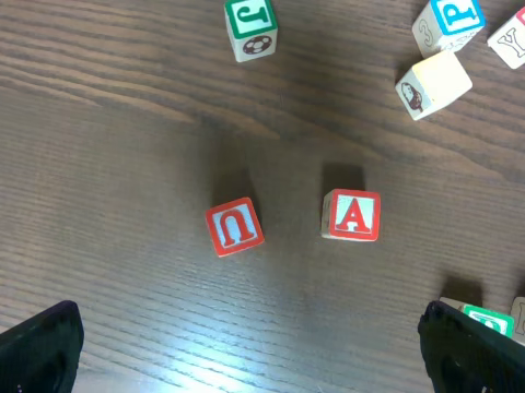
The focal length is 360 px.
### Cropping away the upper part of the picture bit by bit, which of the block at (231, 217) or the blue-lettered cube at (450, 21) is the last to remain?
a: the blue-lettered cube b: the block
b: the block

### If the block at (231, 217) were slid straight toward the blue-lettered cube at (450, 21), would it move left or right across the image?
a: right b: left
a: right

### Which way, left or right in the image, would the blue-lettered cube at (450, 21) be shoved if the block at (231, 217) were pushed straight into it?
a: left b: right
b: right

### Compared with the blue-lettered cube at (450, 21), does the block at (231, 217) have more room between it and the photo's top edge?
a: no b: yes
b: yes

